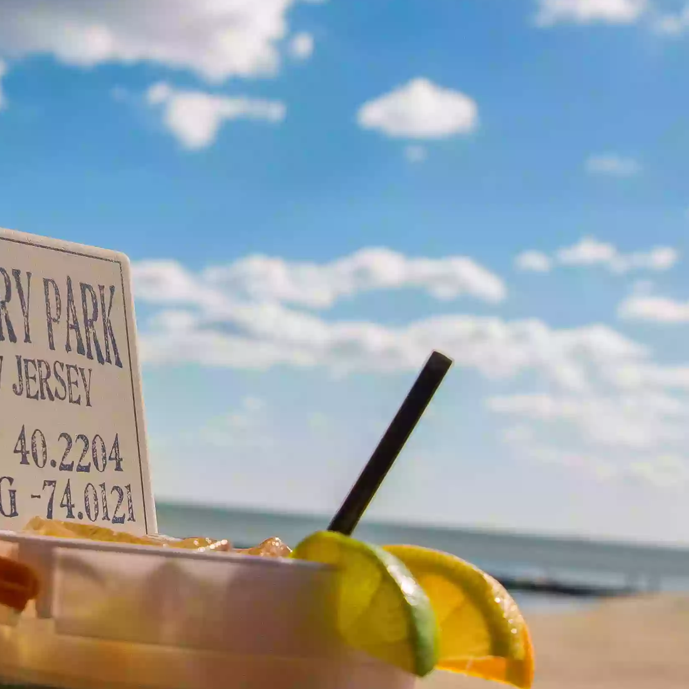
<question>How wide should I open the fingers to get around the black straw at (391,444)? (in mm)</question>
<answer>The black straw at (391,444): about 6 millimeters.</answer>
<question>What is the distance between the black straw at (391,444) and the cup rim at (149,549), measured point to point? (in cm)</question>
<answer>The distance is about 9.8 centimeters.</answer>
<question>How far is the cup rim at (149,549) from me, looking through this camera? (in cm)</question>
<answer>Estimated at 51.8 centimeters.</answer>
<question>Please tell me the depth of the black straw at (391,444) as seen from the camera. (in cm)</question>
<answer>Somewhere near 57.7 centimeters.</answer>
